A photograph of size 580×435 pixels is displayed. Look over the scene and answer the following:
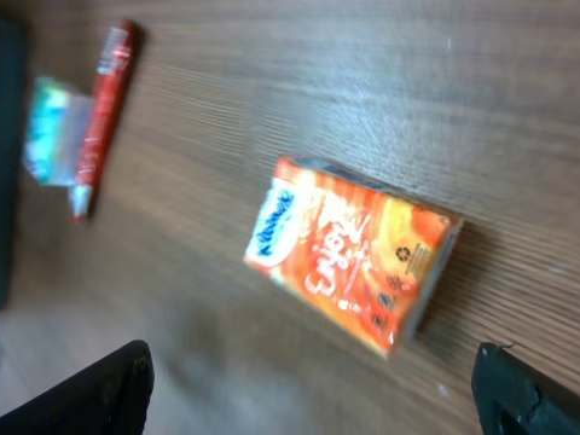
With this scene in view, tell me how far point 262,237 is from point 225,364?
0.317 ft

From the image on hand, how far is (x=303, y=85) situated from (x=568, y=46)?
107 millimetres

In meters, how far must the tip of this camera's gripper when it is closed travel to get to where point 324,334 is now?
0.087

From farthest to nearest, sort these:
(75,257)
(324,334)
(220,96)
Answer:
(75,257), (220,96), (324,334)

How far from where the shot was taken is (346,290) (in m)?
0.138

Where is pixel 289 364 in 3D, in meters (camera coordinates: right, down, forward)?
(0.000, 0.072, 0.191)

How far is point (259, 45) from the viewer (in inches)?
8.07

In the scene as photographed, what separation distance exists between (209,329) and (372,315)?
0.125 m

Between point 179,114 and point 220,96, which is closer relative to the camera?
point 220,96

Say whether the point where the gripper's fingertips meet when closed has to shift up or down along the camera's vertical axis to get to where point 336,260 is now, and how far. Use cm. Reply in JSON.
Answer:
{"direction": "up", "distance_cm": 1.9}

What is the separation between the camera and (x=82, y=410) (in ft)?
0.229

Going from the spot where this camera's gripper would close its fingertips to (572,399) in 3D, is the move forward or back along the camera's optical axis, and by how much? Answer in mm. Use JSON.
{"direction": "back", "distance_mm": 32}

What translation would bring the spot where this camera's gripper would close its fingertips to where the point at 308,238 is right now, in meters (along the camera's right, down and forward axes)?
(0.002, -0.027, 0.052)

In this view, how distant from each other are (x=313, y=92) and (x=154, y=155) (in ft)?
0.425

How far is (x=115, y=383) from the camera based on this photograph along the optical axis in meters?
0.080

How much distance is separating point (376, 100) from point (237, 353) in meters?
0.148

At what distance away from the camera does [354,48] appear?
0.556ft

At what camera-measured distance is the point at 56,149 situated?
0.301 metres

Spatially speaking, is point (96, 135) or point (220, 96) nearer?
point (220, 96)

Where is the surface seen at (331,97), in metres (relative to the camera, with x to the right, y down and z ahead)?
(0.019, -0.054, 0.177)

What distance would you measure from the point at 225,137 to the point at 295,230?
9.3cm

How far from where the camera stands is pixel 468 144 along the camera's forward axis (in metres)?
0.140

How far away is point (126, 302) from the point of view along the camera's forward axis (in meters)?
0.284

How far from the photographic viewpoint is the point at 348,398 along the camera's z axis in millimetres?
171

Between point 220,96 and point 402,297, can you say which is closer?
point 402,297

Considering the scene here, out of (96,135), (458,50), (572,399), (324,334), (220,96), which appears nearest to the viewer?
(572,399)

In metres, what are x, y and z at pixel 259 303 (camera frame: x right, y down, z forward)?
(-0.016, 0.045, 0.204)
